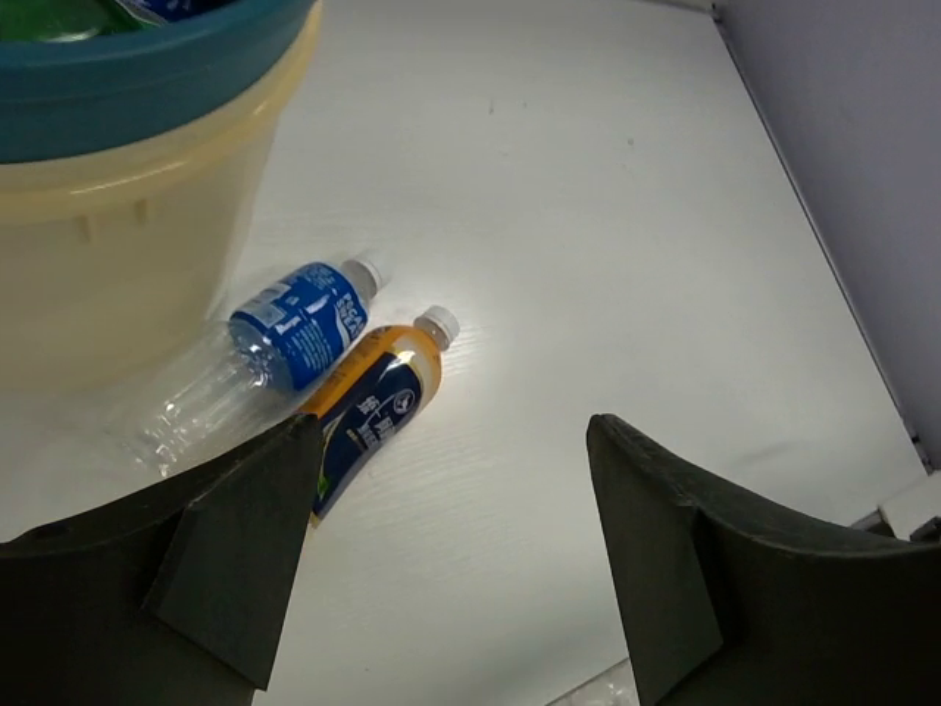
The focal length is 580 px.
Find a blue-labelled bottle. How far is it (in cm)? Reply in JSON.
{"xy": [287, 331], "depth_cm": 34.3}
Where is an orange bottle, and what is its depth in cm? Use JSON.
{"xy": [375, 411], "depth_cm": 35.4}
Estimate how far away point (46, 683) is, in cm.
6.0
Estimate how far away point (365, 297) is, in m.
0.408
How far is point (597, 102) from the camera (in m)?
0.631
